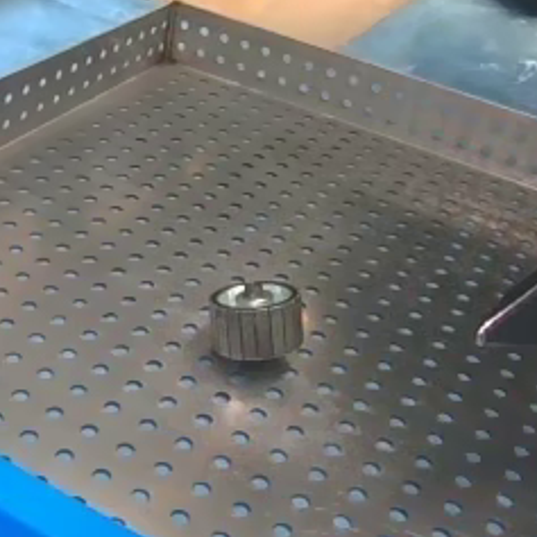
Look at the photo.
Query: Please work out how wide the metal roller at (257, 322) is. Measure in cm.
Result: 3.5 cm
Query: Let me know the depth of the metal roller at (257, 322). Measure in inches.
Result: 13.0 in
